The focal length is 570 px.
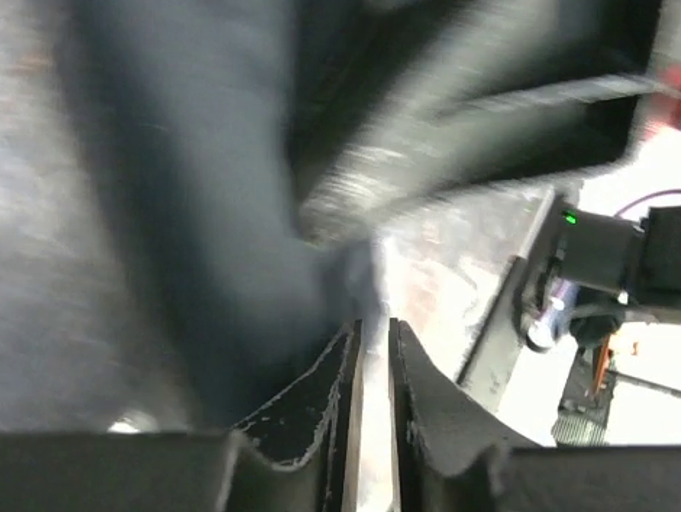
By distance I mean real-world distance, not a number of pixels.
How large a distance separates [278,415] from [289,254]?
0.07 metres

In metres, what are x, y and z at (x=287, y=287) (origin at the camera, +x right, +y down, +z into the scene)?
(-0.014, 0.009, 0.154)

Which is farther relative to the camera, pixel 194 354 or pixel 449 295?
pixel 449 295

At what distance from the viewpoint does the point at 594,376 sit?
3.79 meters

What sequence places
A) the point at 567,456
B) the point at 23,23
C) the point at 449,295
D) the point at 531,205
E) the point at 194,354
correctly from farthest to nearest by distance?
1. the point at 531,205
2. the point at 449,295
3. the point at 194,354
4. the point at 23,23
5. the point at 567,456

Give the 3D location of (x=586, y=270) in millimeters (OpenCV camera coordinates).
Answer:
(200, 12, 449)

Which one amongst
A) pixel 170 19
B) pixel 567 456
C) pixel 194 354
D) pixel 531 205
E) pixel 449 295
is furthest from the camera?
pixel 531 205

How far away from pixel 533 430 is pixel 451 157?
67.2cm

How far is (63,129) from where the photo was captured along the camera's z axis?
9.1 centimetres

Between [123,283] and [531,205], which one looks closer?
[123,283]

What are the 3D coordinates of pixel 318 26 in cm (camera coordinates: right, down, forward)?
(-0.5, -5.6, 14.0)

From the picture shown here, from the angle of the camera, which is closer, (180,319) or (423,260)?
(180,319)

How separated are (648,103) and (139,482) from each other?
4.90 inches

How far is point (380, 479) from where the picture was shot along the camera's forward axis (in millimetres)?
252

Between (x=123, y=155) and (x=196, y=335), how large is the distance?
0.144ft

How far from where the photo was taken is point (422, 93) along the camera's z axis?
0.11 metres

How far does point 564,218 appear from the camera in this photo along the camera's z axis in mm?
465

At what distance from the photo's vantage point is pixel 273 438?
0.254 feet

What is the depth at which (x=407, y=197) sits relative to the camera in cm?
12.8

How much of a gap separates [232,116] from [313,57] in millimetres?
32

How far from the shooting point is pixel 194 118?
0.371 ft

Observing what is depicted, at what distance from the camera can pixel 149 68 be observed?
102 millimetres
